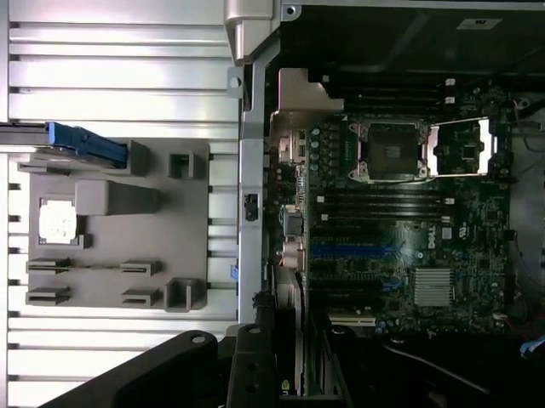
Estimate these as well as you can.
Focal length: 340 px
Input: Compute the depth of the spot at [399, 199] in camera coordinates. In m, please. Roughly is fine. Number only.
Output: 0.39
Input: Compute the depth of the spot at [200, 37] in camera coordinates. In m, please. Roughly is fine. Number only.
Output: 0.41
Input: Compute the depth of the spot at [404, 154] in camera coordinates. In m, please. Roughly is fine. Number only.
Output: 0.39
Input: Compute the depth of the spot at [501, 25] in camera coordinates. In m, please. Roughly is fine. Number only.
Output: 0.28
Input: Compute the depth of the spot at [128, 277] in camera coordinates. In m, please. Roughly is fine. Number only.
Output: 0.40
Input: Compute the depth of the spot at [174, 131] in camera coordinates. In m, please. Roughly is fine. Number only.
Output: 0.41
